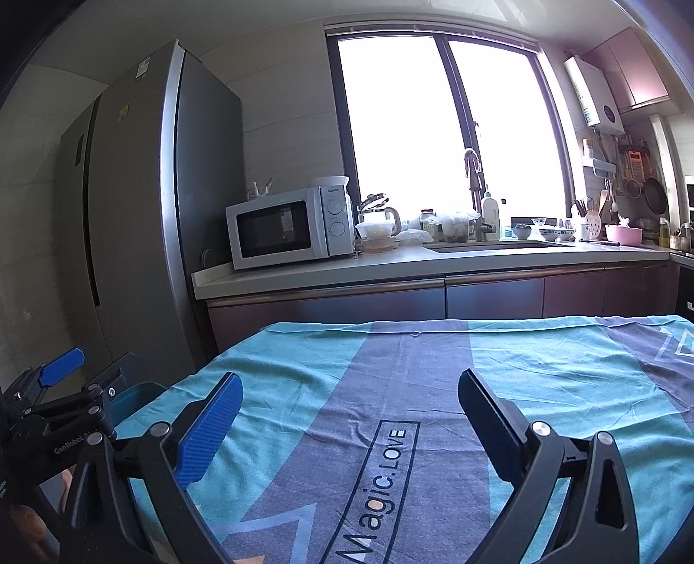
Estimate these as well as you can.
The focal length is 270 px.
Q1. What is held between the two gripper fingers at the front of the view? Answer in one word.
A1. Nothing

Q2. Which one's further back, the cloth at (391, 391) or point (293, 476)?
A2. the cloth at (391, 391)

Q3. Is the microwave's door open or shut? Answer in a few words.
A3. It is shut

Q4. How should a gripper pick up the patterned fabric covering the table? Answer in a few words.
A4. Pinch an edge and lift gently

